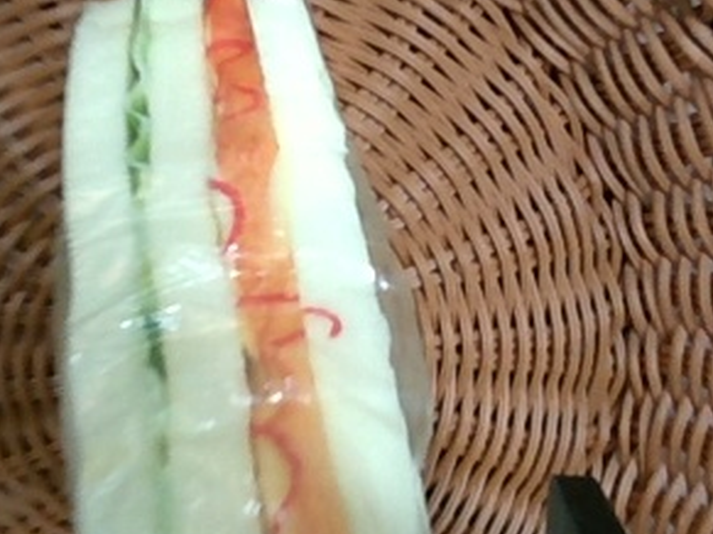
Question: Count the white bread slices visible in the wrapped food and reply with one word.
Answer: Three

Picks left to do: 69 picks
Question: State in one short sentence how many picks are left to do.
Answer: There are 69 picks left to do.

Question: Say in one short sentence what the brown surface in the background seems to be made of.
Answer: It seems to be made of woven wicker.

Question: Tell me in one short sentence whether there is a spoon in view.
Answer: No, there is no spoon in view.

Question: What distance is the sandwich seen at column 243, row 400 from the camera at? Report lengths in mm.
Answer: approx. 140 mm

